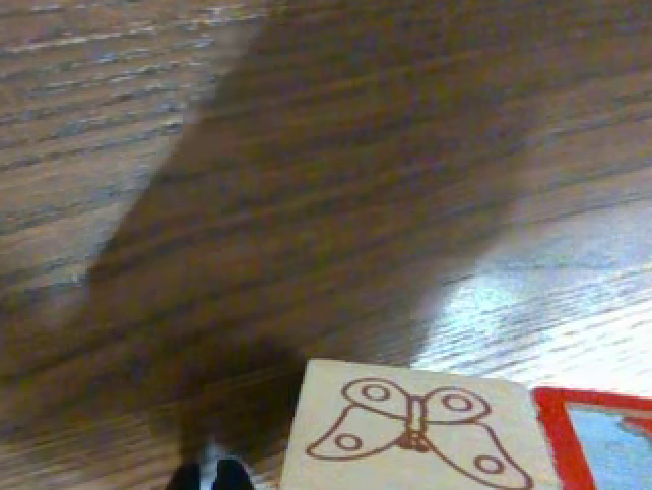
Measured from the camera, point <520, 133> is 0.11 metres away.
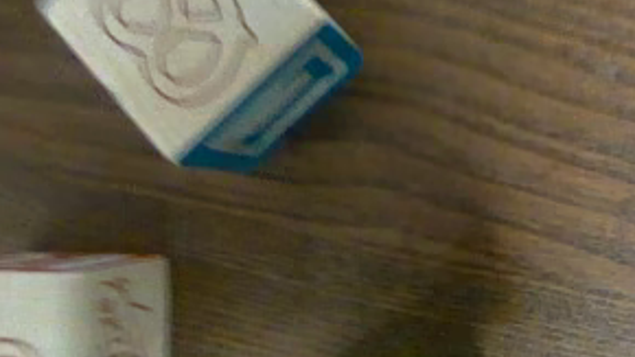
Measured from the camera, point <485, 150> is 0.12 metres away.
